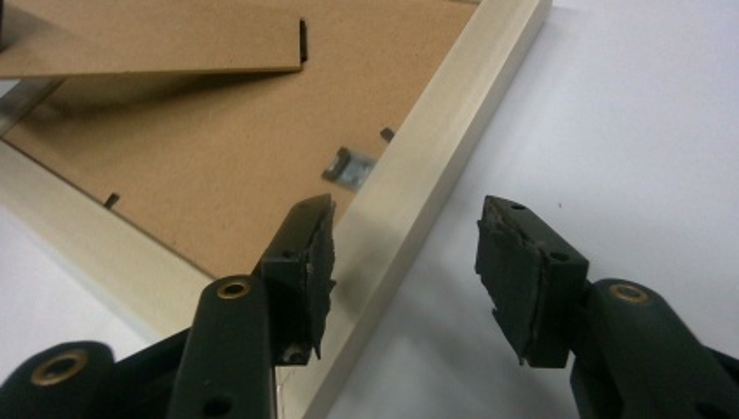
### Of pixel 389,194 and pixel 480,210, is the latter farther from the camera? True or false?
True.

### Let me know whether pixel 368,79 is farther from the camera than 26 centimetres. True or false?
False.

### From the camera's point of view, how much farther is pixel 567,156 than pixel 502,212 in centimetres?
5.6

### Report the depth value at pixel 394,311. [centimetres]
12.5

